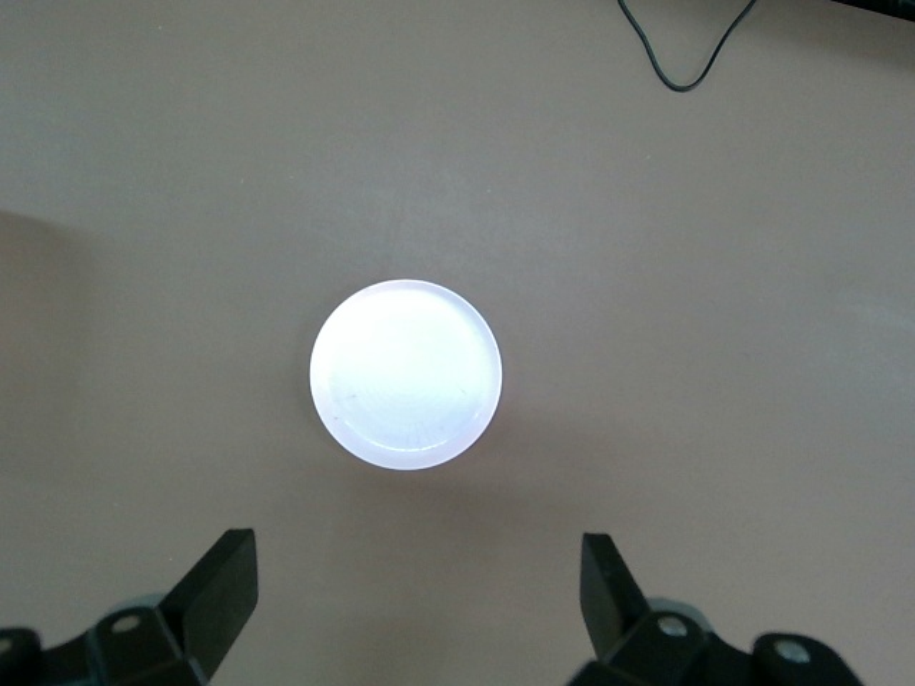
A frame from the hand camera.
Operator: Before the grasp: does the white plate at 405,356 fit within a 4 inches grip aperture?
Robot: No.
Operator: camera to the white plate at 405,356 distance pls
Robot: The camera is 54.8 centimeters from the white plate at 405,356.
